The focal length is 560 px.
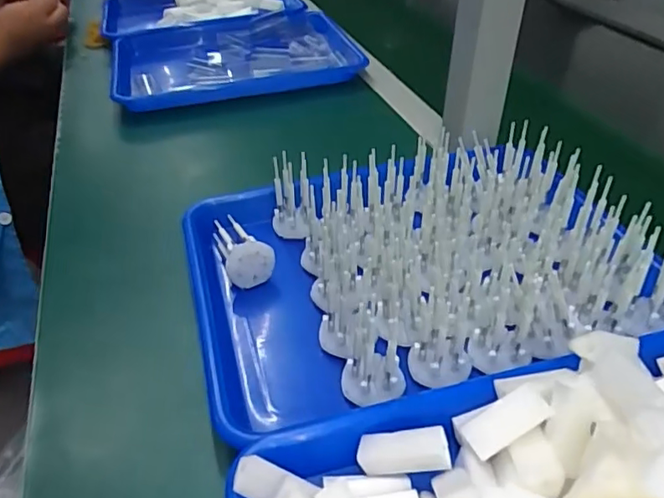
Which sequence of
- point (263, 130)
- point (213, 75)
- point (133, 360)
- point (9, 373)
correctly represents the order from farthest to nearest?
point (9, 373), point (133, 360), point (213, 75), point (263, 130)

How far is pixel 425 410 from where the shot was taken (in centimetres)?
32.9

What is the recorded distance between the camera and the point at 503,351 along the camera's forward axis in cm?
38.1

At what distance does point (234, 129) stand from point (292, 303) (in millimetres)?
311

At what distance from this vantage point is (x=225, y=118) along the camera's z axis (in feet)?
2.21

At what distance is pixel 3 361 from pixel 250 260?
102.8 centimetres

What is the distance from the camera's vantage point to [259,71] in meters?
0.76

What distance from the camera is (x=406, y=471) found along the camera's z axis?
301mm

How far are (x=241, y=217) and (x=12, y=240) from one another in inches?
24.68

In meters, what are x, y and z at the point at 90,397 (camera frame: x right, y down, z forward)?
(-0.360, 0.223, 0.816)

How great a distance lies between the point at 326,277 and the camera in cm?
40.6

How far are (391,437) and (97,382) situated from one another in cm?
64.7

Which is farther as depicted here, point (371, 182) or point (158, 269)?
point (158, 269)

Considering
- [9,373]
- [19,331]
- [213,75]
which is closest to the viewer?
[213,75]

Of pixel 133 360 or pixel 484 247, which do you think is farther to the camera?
pixel 133 360

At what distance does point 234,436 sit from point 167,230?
46.2 cm

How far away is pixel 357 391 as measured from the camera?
356 millimetres

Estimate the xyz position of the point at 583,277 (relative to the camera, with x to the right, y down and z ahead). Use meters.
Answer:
(0.174, 0.019, 0.409)

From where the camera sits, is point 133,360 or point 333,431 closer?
point 333,431

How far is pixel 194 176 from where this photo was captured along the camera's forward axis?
660mm

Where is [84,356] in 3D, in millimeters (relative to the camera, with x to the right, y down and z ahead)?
(-372, 161, 816)

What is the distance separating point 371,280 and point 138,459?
1.808 ft

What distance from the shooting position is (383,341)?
392 mm
